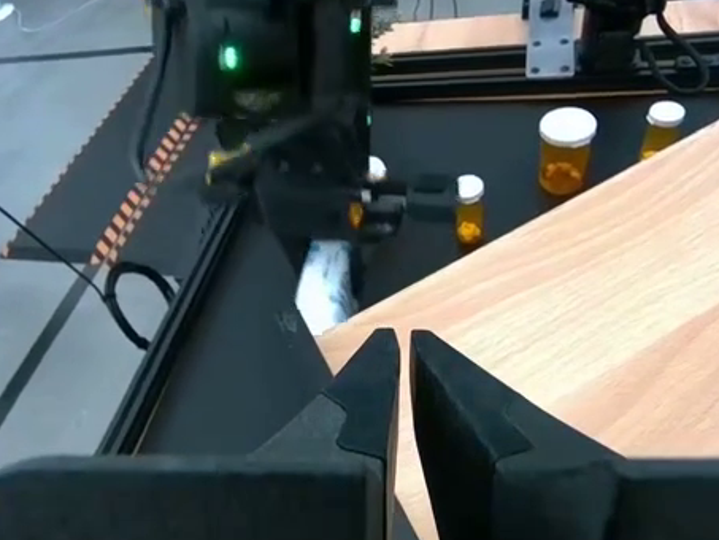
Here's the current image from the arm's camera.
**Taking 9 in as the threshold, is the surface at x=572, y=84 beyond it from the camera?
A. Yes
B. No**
A.

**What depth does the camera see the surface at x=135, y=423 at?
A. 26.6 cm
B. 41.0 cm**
B.

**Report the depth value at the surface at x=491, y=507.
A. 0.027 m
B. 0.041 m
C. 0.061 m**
C.

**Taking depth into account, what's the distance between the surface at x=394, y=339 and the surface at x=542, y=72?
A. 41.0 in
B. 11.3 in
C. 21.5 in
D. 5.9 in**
C.

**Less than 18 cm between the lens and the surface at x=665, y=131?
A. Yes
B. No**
B.

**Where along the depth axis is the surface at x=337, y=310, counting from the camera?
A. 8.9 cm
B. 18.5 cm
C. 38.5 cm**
C.

